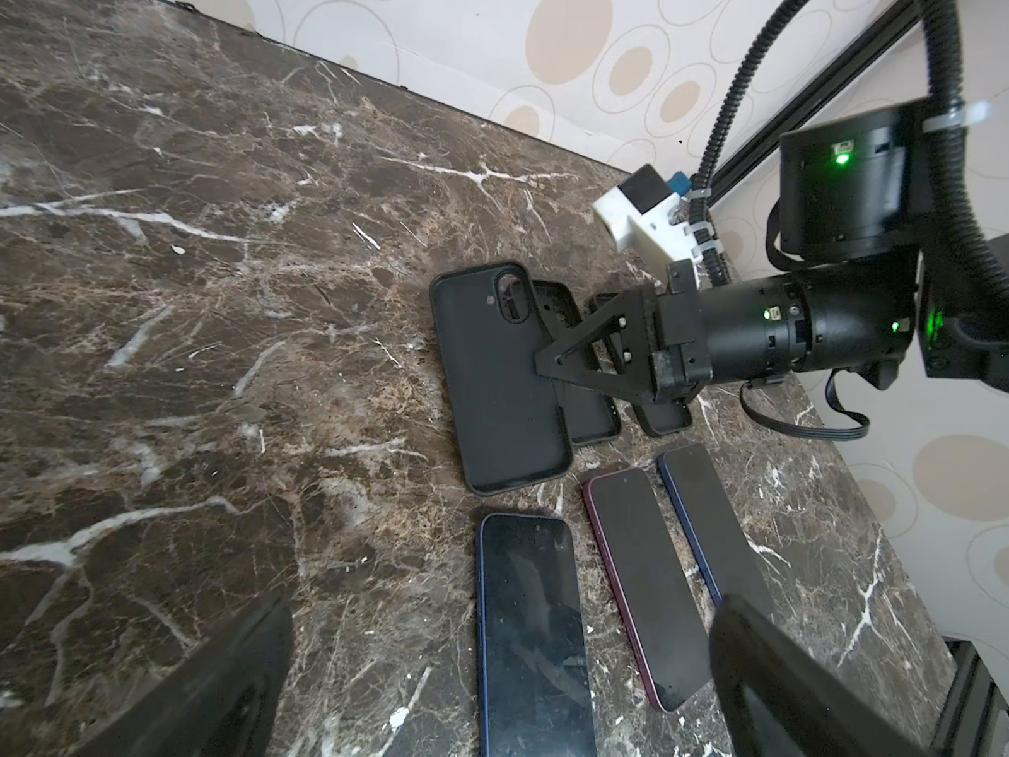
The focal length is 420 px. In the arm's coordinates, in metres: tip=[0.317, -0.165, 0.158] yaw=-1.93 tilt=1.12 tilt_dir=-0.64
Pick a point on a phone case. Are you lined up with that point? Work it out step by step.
Phone case: at (499, 393)
Spot straight below the gripper: (339, 654)
Error right in the image: about 0.073 m
Error up in the image: about 0.143 m
Image right, in the arm's axes = (cos(yaw), sin(yaw)) = (cos(-1.93), sin(-1.93)) = (-0.352, -0.936)
Image up, in the arm's axes = (-sin(yaw), cos(yaw)) = (0.936, -0.352)
Move = error right * image right + error up * image up = 0.073 * (-0.352, -0.936) + 0.143 * (0.936, -0.352) = (0.108, -0.119) m
Target = tip + move = (0.317, -0.165) + (0.108, -0.119) = (0.425, -0.284) m
Length of the move = sqrt(0.108^2 + (-0.119)^2) = 0.161 m
Lined up (within 0.02 m)? 0.161 >= 0.02, so no
